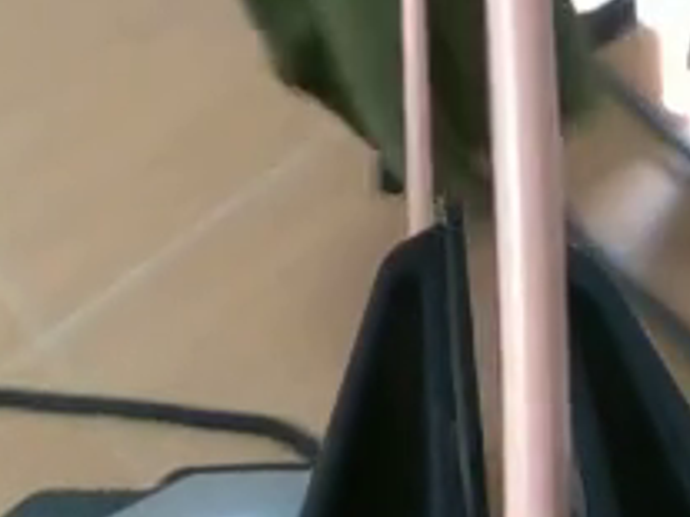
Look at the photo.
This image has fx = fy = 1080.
Operator: Say the depth of point 305,318.
Robot: Estimated at 1136 millimetres.
Operator: How far into the scene is point 215,255, counting from the camera?
Robot: It's 1193 millimetres away.
Operator: Which is at less depth: point 198,505 or point 121,475?
Robot: That's point 198,505.
